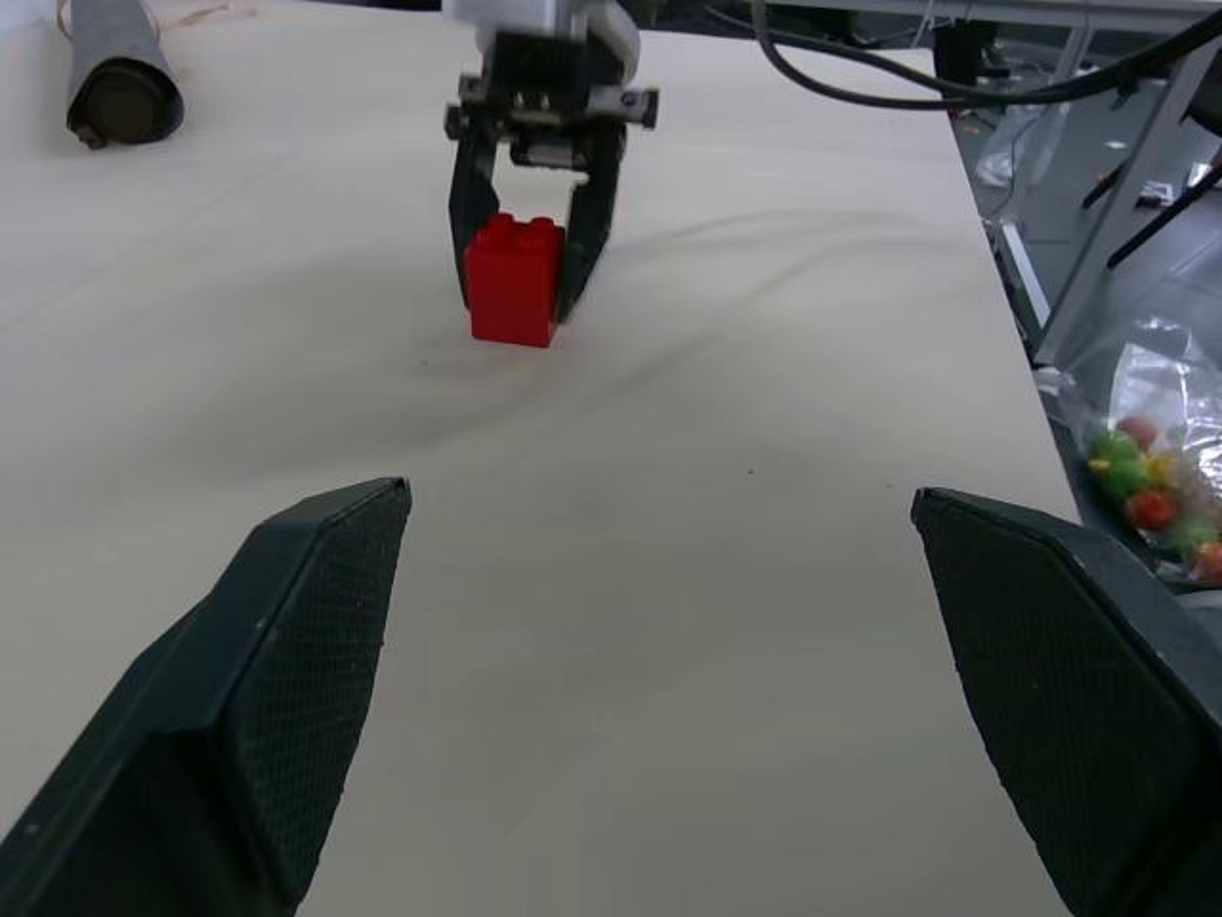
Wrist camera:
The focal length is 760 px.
For a 0.08 m opening, is the cube narrow enough? Yes or no? yes
Depth to the cube, please. (in m) 0.281 m
